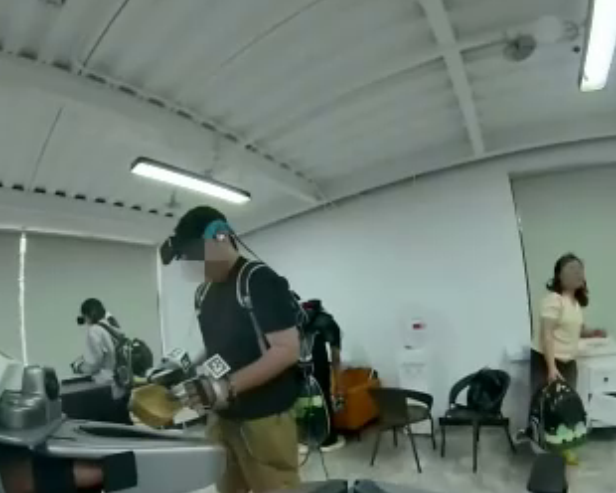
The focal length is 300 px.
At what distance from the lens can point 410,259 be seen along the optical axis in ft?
9.88

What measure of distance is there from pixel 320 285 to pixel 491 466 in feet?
8.56

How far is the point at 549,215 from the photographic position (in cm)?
239.5

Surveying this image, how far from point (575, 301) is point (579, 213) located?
1285 millimetres

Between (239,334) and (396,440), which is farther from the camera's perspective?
(396,440)

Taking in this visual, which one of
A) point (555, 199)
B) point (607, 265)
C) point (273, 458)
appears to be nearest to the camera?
point (273, 458)

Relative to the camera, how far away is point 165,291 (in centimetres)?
402.6

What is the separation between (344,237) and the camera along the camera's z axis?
351.8cm

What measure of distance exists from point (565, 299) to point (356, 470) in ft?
6.42

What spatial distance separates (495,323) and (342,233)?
1.95m

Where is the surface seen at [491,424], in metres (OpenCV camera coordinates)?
(1.731, 1.618, 2.151)

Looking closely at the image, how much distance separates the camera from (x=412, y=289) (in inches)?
115.35

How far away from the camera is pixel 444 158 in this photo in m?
2.86

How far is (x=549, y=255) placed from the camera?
91.27 inches

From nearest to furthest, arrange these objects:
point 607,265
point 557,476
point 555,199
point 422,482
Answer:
point 557,476
point 422,482
point 607,265
point 555,199

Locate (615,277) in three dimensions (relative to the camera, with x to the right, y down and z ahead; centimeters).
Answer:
(275.6, 8.9, 191.9)

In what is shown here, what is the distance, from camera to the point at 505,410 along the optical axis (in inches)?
71.16

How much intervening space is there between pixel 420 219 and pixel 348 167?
95.1 centimetres

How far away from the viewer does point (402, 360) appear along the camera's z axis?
2569 mm

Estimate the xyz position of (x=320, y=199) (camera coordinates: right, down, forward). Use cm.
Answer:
(14.2, -54.0, 356.2)

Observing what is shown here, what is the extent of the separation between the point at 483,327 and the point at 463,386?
703 millimetres

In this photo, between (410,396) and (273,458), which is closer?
(273,458)

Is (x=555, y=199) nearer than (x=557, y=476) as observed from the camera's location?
No
